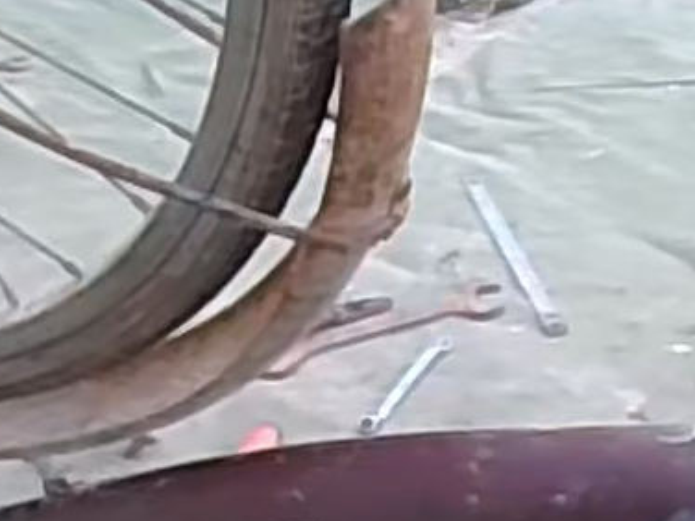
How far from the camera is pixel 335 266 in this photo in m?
0.48

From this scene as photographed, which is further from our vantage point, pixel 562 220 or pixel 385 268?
pixel 562 220

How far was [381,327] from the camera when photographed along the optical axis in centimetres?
138.4

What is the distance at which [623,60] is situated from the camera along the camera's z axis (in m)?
1.74

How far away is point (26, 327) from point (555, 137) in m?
1.07

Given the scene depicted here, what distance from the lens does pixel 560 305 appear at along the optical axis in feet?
4.72

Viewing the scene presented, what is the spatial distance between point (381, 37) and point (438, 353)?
0.97m

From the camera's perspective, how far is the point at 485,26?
1780 mm

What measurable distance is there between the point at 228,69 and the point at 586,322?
1031 millimetres

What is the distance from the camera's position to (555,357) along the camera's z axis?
139.9cm

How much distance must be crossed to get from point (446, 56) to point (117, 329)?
3.921 feet

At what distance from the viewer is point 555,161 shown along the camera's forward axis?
1.57m

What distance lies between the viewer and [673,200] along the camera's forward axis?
1.54 m

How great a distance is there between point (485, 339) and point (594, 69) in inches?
19.71

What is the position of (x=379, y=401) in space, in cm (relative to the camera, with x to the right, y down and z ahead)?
(3.0, 13.0, 130.5)

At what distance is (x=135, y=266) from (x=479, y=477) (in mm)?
153

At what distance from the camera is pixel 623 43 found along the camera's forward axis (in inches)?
69.49

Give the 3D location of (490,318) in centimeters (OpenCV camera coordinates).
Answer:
(14.2, 5.8, 139.6)

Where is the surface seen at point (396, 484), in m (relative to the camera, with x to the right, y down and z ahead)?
(0.020, 0.091, 0.572)

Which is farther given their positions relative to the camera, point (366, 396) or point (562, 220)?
point (562, 220)
